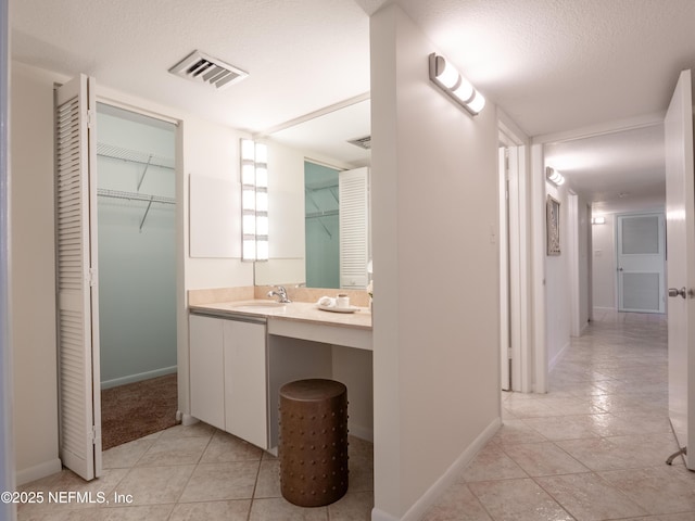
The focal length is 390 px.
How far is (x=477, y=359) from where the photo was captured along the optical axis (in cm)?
224

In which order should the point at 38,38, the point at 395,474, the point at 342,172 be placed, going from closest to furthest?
the point at 395,474 → the point at 38,38 → the point at 342,172

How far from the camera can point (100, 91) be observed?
229 centimetres

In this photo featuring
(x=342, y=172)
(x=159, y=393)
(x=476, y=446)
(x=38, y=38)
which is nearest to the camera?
(x=38, y=38)

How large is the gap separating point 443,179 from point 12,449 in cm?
177

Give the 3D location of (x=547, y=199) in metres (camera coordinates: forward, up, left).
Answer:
(3.90, 0.61, -2.00)

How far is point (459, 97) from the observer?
1.98 meters

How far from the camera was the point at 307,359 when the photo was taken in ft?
7.84

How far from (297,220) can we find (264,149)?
0.66 meters

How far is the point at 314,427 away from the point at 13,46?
231 centimetres

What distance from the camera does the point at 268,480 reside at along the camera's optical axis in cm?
196

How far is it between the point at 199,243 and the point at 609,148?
3.69m

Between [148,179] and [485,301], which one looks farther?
[148,179]

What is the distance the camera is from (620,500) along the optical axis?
1.76m

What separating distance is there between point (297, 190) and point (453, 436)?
1.96m

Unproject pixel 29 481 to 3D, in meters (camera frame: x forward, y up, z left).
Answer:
(2.00, -1.13, 1.63)

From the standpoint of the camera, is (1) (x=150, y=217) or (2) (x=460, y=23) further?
(1) (x=150, y=217)

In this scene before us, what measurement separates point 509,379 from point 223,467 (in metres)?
2.38

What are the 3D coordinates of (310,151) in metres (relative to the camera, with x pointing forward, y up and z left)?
(2.89, 0.81, 0.28)

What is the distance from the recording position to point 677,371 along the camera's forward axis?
224 cm

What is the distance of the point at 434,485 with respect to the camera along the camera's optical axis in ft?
5.83

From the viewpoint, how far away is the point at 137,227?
3.64 meters

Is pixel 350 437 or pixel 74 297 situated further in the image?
pixel 350 437
